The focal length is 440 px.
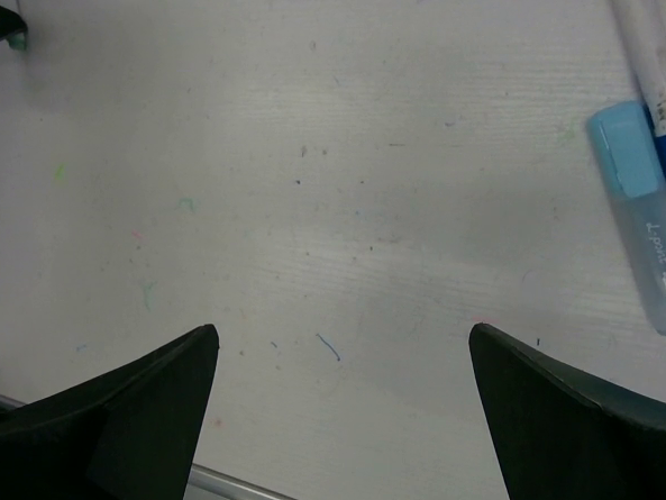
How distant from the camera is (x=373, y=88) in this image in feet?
0.86

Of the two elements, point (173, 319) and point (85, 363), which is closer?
point (173, 319)

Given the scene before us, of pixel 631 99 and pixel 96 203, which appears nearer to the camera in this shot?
pixel 631 99

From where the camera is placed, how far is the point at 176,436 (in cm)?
11.4

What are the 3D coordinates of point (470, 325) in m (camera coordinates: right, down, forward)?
(0.083, 0.046, 0.266)

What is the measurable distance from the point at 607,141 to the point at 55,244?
436mm

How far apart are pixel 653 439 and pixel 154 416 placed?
95 mm

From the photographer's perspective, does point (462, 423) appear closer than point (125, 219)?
Yes

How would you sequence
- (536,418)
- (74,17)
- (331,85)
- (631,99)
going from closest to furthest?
(536,418) → (631,99) → (331,85) → (74,17)

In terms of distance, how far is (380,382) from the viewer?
298 mm

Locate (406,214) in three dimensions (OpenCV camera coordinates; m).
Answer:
(0.045, -0.022, 0.270)

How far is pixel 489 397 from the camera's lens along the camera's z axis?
128mm

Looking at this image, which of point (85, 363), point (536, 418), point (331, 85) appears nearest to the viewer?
point (536, 418)

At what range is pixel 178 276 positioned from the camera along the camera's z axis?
0.35 m

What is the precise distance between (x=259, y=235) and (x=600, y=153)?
0.21 meters

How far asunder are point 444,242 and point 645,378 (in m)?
0.13

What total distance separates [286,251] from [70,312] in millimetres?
245

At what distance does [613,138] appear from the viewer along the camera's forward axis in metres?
0.20

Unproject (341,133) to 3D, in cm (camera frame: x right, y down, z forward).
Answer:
(0.6, -7.3, 27.7)

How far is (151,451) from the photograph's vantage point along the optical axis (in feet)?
0.33

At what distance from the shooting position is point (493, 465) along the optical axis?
0.905 feet

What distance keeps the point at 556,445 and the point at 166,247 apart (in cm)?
32.2

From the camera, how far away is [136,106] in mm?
339
